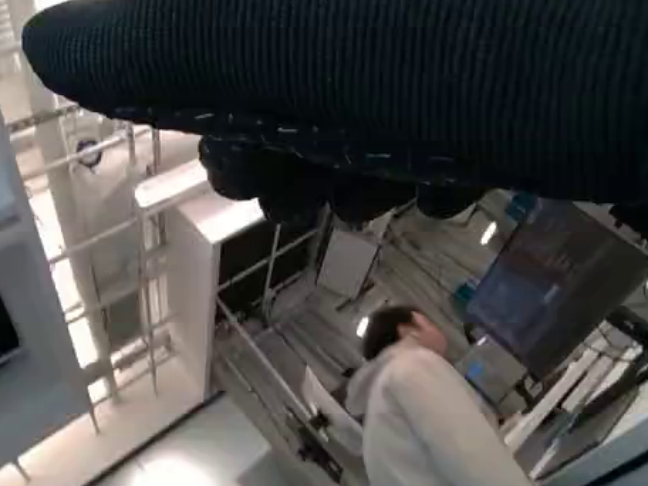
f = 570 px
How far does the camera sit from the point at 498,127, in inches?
2.6 inches.

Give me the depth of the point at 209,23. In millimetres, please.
74 millimetres.

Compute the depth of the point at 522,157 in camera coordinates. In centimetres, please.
6.6 centimetres.

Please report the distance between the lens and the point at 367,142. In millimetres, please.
74 millimetres.

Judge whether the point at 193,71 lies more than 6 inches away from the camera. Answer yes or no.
No.

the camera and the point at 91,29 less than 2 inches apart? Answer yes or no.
No.

